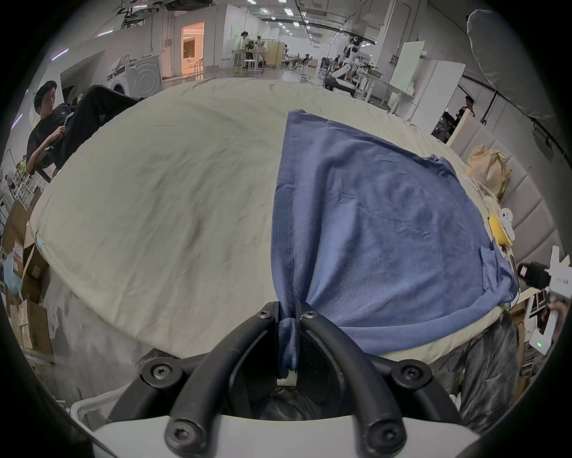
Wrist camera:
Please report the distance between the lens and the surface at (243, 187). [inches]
7.9 inches.
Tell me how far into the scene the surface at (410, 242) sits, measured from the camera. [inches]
7.6 inches.
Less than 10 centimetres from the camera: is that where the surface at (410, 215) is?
Nope.
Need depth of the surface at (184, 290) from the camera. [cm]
12.5 centimetres.
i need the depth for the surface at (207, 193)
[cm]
18.7 centimetres.
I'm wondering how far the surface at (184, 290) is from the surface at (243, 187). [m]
0.135 metres.
